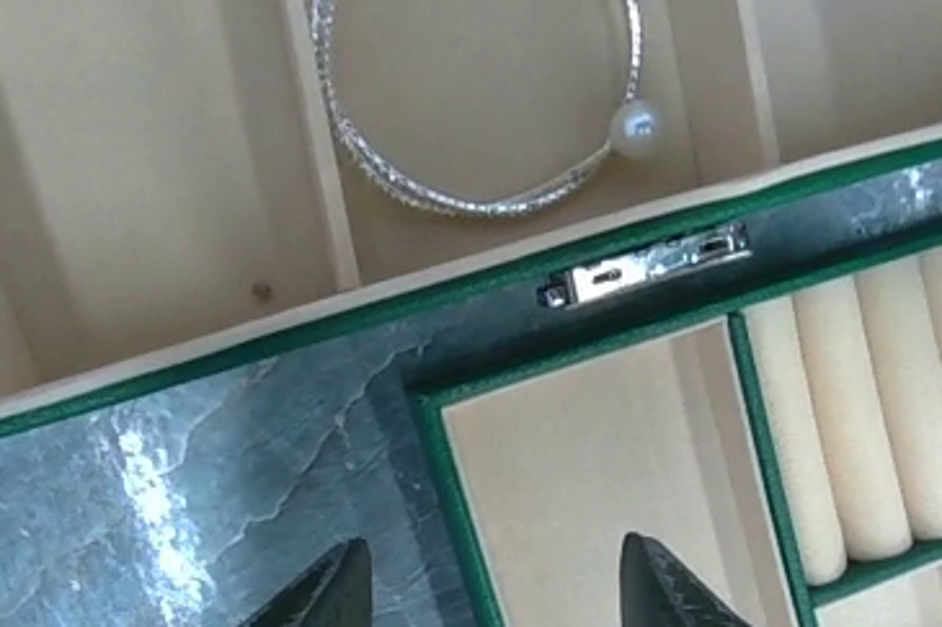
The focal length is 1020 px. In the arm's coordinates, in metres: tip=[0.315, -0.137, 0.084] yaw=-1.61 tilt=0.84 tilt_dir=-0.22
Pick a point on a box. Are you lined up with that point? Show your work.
Box: pixel (40, 16)
Where the gripper would land if lowered vertically: (448, 518)
Offset right in the image ≈ -0.076 m
Offset up in the image ≈ 0.096 m
Image right, in the arm's axes = (cos(yaw), sin(yaw)) = (cos(-1.61), sin(-1.61)) = (-0.039, -0.999)
Image up, in the arm's axes = (-sin(yaw), cos(yaw)) = (0.999, -0.039)
Move = offset right × image right + offset up × image up = -0.076 × (-0.039, -0.999) + 0.096 × (0.999, -0.039) = (0.099, 0.072) m
Goal = tip + move = (0.315, -0.137) + (0.099, 0.072) = (0.414, -0.065) m
Distance to move = √(0.099² + 0.072²) = 0.122 m
Lined up (within 0.02 m)? 0.122 ≥ 0.02, so no
